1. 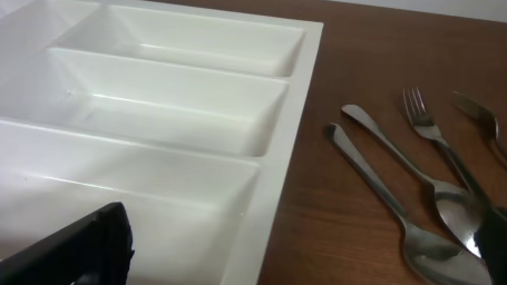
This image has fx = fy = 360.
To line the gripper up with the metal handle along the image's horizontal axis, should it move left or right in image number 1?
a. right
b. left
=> a
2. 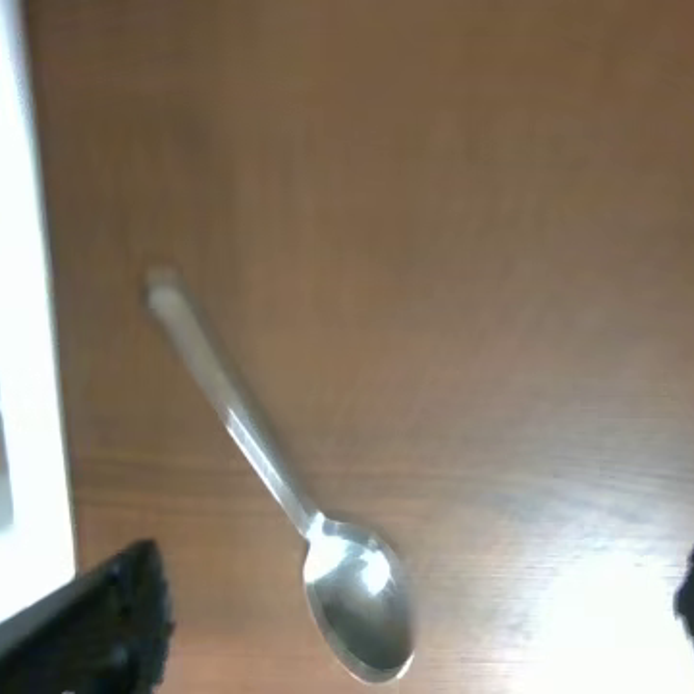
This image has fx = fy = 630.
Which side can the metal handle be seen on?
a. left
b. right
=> a
